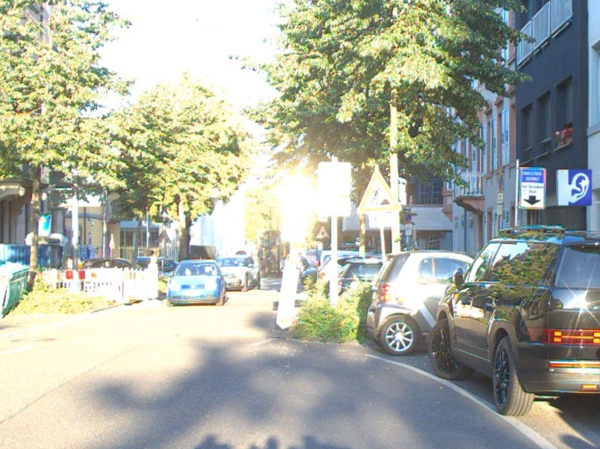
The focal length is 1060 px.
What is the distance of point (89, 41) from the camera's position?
3070 cm

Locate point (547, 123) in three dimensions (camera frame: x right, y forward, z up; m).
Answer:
(7.32, 31.08, 2.87)

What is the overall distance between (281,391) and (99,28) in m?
21.3

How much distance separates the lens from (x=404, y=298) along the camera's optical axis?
1618 cm

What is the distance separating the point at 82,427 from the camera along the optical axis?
9439mm

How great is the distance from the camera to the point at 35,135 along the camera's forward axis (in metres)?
29.2

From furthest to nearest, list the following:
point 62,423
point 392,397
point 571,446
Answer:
1. point 392,397
2. point 62,423
3. point 571,446

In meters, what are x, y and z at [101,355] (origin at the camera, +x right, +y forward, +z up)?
(-2.88, 15.84, -1.84)

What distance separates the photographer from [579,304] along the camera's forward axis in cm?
913

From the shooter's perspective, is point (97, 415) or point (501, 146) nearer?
point (97, 415)

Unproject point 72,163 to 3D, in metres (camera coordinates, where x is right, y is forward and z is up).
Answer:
(-6.27, 30.14, 1.60)

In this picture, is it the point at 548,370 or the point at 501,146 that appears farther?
the point at 501,146

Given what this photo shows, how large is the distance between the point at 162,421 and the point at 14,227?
4051 centimetres

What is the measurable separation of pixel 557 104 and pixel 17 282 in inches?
597

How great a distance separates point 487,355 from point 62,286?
23553 mm

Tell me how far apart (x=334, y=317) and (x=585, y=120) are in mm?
10360

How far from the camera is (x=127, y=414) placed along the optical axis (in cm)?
1014

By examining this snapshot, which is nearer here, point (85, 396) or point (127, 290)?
point (85, 396)

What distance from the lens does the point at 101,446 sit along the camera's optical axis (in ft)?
27.7

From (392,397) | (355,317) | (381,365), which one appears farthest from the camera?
(355,317)

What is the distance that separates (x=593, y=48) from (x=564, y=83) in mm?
2547

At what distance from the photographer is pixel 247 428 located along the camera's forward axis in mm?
9166

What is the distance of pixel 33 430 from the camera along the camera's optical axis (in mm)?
9357
